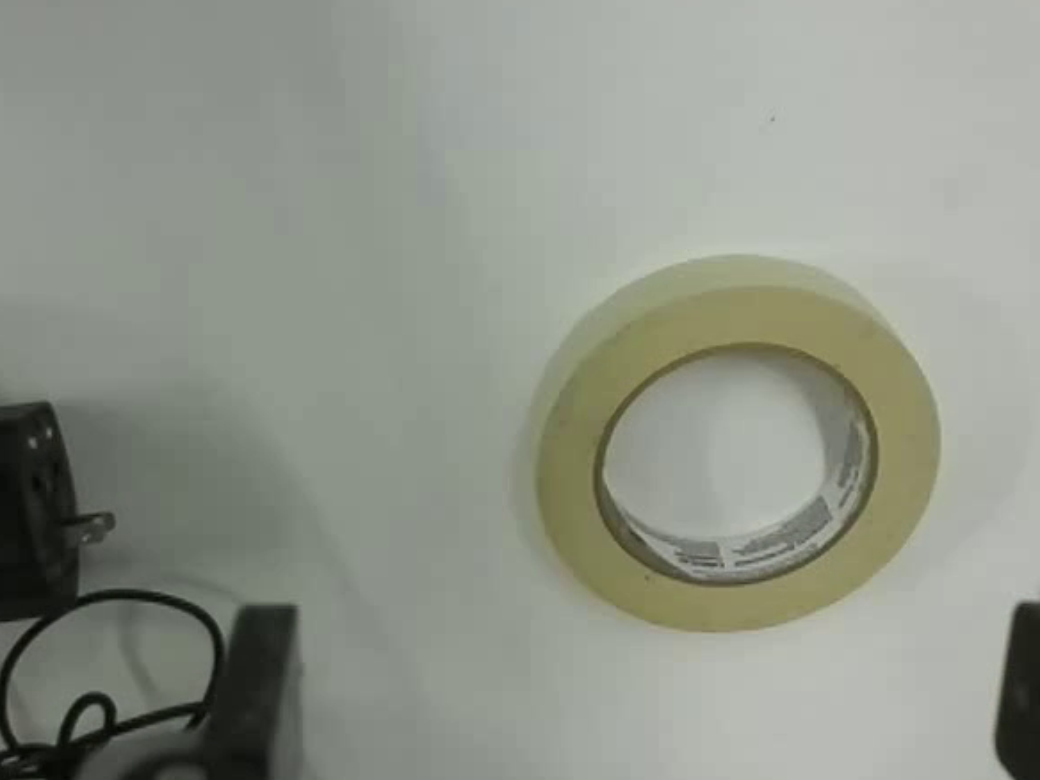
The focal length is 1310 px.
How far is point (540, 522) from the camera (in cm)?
40.4
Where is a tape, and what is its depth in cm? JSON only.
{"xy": [739, 301], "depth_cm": 36.2}
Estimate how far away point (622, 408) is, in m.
0.384
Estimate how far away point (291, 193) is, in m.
0.371
